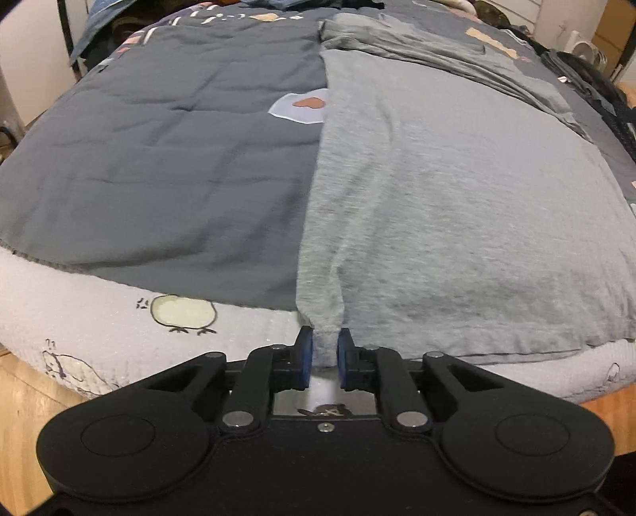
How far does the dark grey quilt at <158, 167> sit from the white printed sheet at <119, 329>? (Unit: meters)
0.12

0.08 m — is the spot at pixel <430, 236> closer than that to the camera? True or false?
False.

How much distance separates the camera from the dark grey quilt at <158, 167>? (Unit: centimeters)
18

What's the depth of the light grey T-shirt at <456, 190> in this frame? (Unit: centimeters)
20

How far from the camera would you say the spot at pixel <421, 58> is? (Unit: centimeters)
32

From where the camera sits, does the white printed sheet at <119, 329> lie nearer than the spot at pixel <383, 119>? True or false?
True.

